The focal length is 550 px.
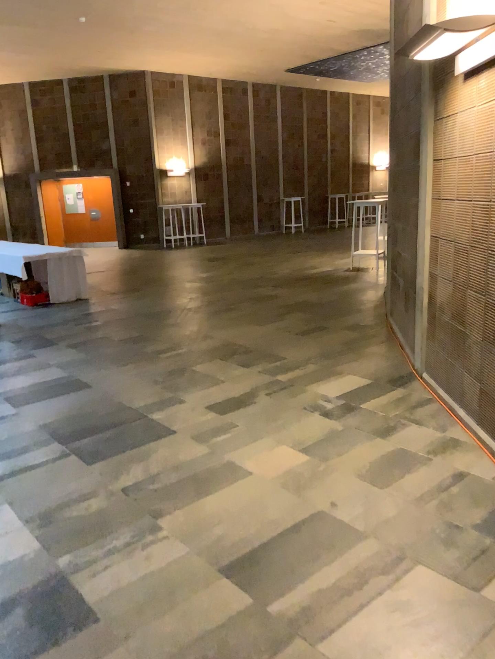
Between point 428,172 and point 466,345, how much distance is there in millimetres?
1457

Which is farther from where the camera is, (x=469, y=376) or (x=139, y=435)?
(x=139, y=435)

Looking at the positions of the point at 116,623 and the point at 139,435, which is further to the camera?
the point at 139,435

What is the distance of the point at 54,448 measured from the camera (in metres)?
3.25

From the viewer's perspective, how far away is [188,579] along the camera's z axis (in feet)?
6.89

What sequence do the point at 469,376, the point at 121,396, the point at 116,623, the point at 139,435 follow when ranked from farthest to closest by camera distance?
1. the point at 121,396
2. the point at 139,435
3. the point at 469,376
4. the point at 116,623

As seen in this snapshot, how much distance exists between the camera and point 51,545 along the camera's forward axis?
7.71ft

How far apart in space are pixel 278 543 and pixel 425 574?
583 mm

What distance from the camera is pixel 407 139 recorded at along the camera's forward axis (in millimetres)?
4395

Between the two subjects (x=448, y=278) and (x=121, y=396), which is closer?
(x=448, y=278)

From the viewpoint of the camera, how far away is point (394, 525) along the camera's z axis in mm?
2371

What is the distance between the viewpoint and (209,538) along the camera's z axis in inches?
92.4

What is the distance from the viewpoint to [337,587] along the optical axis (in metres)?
2.02

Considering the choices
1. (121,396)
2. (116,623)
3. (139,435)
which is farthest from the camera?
(121,396)

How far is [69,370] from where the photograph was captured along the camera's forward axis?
464 centimetres

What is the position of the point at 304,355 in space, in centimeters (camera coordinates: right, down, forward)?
(50, 29, 477)

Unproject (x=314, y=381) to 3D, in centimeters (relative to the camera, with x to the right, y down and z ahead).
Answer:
(52, 45, 418)

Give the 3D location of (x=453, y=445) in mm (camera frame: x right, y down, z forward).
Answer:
(1153, 686, 3062)

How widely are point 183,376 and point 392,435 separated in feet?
5.96

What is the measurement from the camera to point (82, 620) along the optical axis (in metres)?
1.92

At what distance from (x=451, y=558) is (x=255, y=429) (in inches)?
57.5

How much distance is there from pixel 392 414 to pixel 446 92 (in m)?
2.05

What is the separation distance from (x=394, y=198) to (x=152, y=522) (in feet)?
11.6
